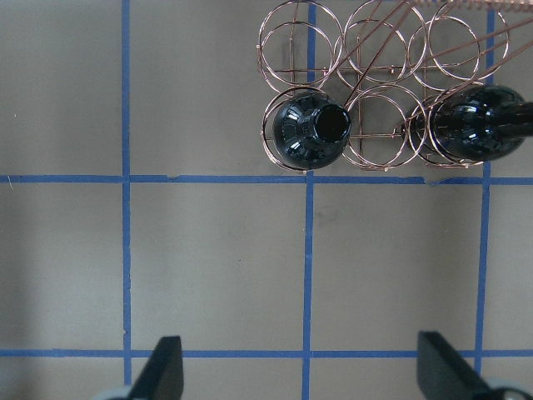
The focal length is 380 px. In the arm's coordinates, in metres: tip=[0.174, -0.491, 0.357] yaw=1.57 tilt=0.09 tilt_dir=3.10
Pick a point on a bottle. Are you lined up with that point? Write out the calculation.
Bottle: at (311, 125)
Going straight down, the gripper lands at: (277, 242)
Offset right in the image ≈ 0.020 m
Offset up in the image ≈ 0.109 m
Image right, in the arm's axes = (cos(yaw), sin(yaw)) = (cos(1.57), sin(1.57)) = (0.001, 1.000)
Image up, in the arm's axes = (-sin(yaw), cos(yaw)) = (-1.000, 0.001)
Move = offset right × image right + offset up × image up = 0.020 × (0.001, 1.000) + 0.109 × (-1.000, 0.001) = (-0.109, 0.020) m
Target = tip + move = (0.174, -0.491) + (-0.109, 0.020) = (0.065, -0.471) m
Distance to move = √((-0.109)² + 0.020²) = 0.111 m
Lined up (within 0.02 m)? 0.111 ≥ 0.02, so no
